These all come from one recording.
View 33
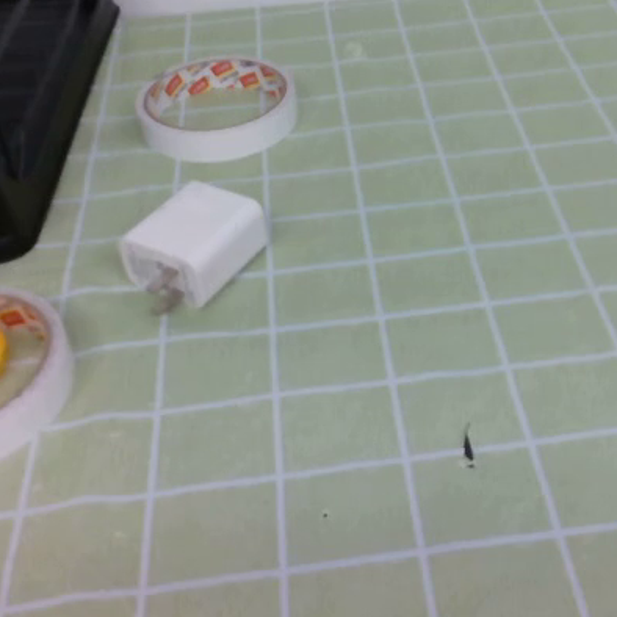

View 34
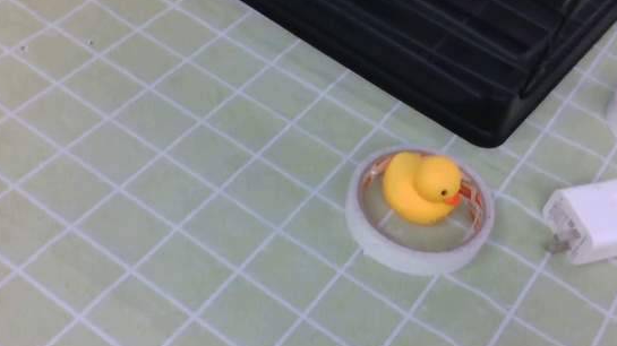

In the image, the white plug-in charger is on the right.
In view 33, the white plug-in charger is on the left.
